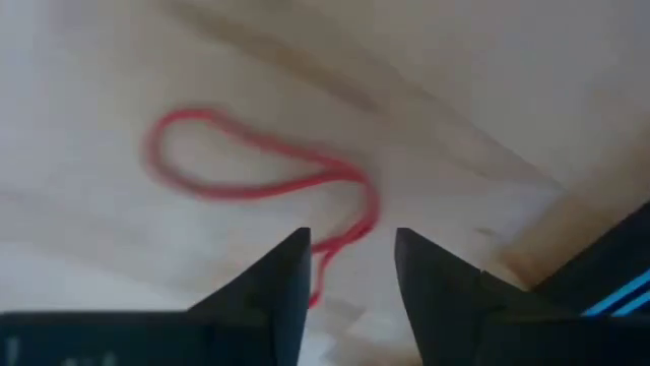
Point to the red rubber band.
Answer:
(259,178)

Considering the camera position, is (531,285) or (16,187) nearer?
(16,187)

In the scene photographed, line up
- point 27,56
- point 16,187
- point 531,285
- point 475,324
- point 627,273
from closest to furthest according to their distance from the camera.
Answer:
1. point 475,324
2. point 27,56
3. point 16,187
4. point 627,273
5. point 531,285

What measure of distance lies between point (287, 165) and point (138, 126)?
0.05 metres

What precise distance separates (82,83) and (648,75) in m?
0.17

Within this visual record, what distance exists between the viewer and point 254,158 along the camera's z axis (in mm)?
106

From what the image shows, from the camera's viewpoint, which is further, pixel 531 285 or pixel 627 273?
pixel 531 285

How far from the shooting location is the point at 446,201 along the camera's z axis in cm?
12.3

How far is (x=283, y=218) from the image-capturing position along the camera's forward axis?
121 millimetres

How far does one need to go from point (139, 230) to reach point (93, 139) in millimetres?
36

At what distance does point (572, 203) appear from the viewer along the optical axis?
0.424 ft

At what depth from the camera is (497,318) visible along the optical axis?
5.5 centimetres

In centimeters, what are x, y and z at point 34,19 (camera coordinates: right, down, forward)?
(-7.0, -3.9, 7.9)

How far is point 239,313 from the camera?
0.149 ft

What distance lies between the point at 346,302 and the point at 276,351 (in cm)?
9.4

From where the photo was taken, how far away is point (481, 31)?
0.09 metres

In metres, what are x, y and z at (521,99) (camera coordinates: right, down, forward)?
(0.062, -0.026, 0.102)

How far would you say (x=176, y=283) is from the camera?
135mm
